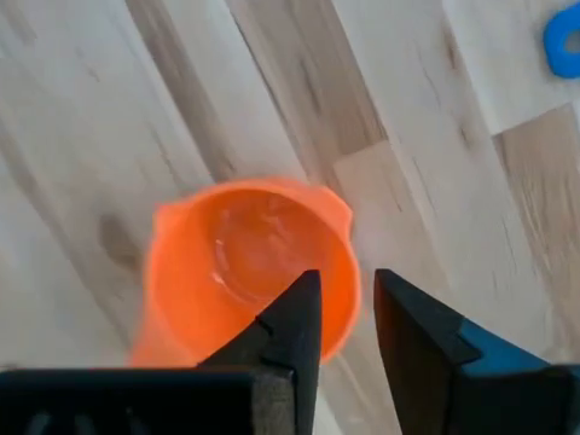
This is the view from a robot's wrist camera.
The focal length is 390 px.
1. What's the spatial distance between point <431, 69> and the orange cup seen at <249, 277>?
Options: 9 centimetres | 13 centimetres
13 centimetres
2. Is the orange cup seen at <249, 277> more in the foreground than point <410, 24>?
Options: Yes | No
No
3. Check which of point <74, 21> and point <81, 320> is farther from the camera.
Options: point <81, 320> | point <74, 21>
point <81, 320>
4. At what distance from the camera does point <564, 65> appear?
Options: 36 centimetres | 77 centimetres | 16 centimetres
16 centimetres
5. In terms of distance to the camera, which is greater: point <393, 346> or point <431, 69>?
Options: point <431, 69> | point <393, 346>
point <431, 69>
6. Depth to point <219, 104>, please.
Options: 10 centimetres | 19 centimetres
19 centimetres
